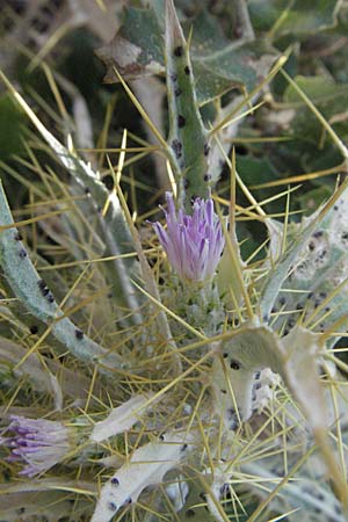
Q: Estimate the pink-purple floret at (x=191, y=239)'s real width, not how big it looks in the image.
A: 1.3 cm
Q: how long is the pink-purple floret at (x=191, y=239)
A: 2.0 cm
